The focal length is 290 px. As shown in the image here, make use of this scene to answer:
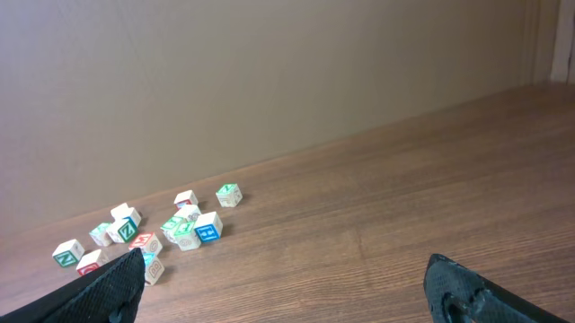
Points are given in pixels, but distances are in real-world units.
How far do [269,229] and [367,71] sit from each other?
1.184 feet

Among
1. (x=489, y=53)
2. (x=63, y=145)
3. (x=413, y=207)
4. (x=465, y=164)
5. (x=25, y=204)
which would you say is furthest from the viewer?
(x=25, y=204)

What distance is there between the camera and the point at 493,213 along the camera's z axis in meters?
0.326

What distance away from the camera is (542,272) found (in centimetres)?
25.3

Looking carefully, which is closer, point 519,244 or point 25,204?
point 519,244

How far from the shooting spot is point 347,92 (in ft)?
1.919

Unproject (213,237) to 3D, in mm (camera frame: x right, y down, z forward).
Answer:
(-107, 115, 437)

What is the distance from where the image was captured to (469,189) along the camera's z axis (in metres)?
0.371

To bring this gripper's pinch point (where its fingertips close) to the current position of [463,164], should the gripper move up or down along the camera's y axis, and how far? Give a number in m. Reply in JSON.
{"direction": "up", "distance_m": 0.029}

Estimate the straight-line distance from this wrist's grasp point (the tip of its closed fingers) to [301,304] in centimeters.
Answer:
23.1

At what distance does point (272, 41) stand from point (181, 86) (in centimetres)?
19.5

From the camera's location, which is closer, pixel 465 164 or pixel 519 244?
pixel 519 244

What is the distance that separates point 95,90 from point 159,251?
0.346 m

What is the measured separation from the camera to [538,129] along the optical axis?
442mm

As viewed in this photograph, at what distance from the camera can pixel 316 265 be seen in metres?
0.337

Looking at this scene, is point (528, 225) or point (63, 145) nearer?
point (528, 225)

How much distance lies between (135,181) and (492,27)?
2.609 ft

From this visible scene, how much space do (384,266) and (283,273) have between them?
0.375 ft

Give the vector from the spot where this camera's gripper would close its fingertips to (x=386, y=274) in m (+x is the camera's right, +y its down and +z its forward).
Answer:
(0.105, 0.082, 0.202)

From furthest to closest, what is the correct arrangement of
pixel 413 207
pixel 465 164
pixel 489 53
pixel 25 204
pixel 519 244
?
pixel 25 204 → pixel 489 53 → pixel 465 164 → pixel 413 207 → pixel 519 244

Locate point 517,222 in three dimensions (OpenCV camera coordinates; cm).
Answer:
(24.6, 6.5, 30.4)

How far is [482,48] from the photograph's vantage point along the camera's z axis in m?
0.555

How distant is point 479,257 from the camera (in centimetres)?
28.3

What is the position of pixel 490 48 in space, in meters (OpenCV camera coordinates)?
(0.398, -0.218, 0.556)

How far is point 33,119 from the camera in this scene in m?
0.582

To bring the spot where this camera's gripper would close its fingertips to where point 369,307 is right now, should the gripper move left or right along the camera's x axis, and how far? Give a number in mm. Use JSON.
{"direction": "right", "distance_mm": 80}

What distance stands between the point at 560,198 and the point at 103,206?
81.7 cm
